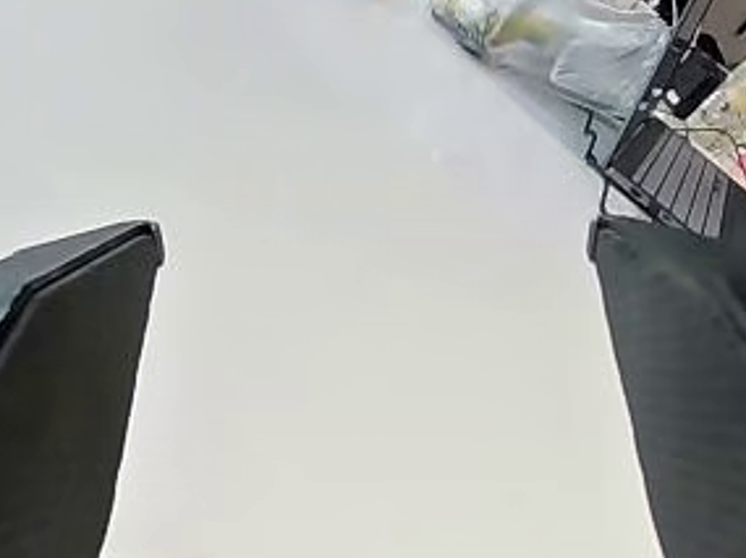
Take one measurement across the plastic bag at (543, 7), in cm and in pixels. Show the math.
Physical span ≈ 20.7 cm
Edges: (433, 10), (647, 6)
Span in pixels = sqrt((647 - 433)^2 + (10 - 6)^2) = 214 px
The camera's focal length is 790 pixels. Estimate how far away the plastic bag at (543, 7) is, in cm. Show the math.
Distance = focal length * physical span / span in pixels = 790 * 20.7 / 214 = 76.4 cm
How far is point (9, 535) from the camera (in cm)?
6.8
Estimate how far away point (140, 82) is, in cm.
40.0
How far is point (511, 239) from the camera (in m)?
0.509
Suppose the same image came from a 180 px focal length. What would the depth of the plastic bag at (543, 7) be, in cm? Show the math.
Distance = focal length * physical span / span in pixels = 180 * 20.7 / 214 = 17.4 cm
